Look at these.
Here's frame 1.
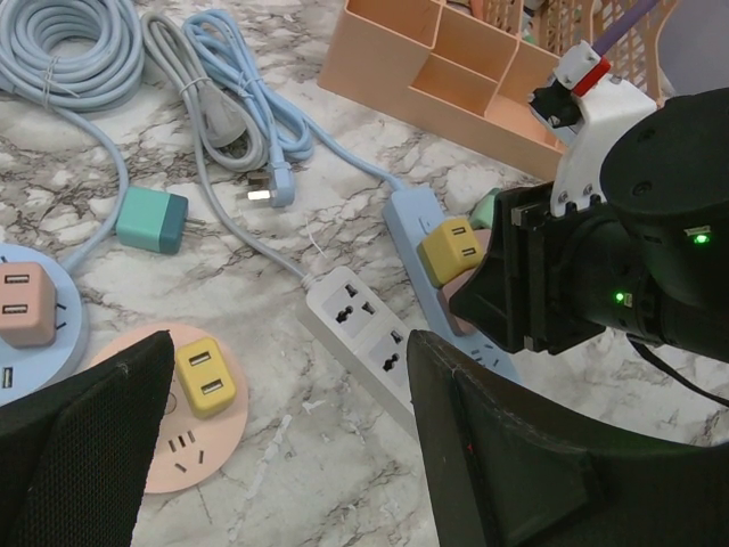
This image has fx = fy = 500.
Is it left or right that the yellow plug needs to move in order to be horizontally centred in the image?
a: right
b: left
a
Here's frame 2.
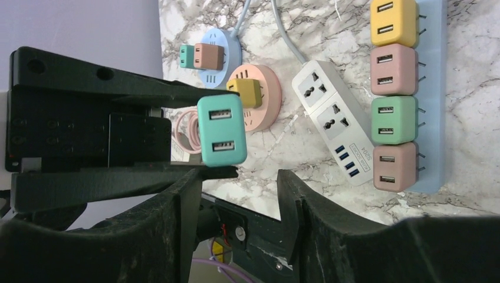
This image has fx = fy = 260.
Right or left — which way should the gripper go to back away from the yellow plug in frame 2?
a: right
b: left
b
